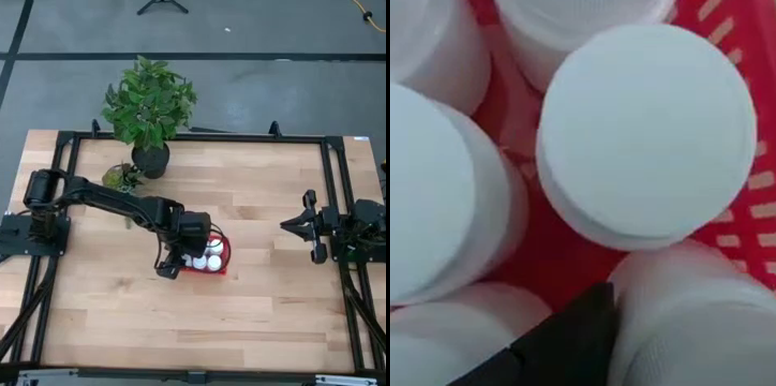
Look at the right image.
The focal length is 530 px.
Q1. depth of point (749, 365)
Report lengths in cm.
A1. 6.1 centimetres

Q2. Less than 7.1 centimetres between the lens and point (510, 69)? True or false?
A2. False

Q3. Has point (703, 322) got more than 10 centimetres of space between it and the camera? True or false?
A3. False

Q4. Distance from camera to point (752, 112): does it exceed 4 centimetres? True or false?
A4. True

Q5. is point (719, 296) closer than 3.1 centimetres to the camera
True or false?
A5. False

